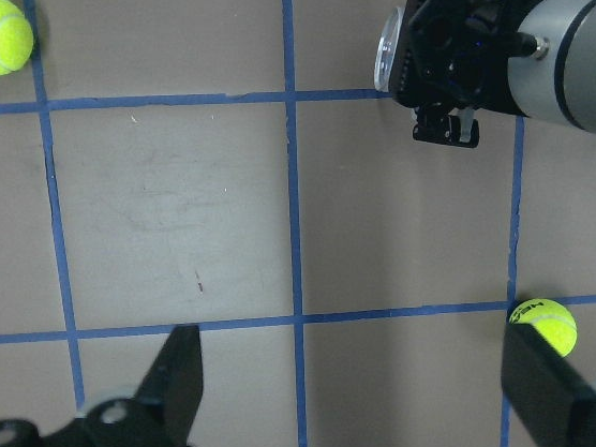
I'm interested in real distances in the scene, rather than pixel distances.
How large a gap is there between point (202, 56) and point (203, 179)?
121 mm

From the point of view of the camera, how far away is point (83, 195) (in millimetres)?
510

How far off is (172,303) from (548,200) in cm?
42.1

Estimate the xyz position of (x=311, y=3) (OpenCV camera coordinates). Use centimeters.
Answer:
(1.3, -21.3, 48.1)

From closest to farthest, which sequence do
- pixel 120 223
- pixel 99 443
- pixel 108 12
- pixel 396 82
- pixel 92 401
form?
pixel 99 443, pixel 396 82, pixel 108 12, pixel 120 223, pixel 92 401

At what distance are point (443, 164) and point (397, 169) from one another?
5.0 centimetres

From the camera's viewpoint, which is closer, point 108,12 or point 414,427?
point 108,12

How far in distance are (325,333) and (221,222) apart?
0.551 ft

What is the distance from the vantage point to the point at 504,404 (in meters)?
0.587

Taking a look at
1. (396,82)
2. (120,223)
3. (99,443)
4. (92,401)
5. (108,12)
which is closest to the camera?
(99,443)

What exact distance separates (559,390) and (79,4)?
1.668 ft

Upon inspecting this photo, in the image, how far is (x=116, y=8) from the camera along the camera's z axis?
0.473 meters

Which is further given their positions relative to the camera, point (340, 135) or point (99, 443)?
point (340, 135)

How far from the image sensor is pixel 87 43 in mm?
479

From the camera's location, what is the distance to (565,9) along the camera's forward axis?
251 mm

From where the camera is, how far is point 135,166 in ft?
1.661

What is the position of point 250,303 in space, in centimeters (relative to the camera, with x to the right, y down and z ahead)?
(-5.1, 8.6, 54.4)

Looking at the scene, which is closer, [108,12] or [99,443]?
[99,443]

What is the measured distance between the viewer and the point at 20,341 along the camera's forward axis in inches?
21.21

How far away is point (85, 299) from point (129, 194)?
0.122 m

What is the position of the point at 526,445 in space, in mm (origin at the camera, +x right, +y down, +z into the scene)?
(276, 267, 599)

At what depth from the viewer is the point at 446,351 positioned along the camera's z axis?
0.568 m

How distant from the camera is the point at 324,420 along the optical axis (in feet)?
1.898
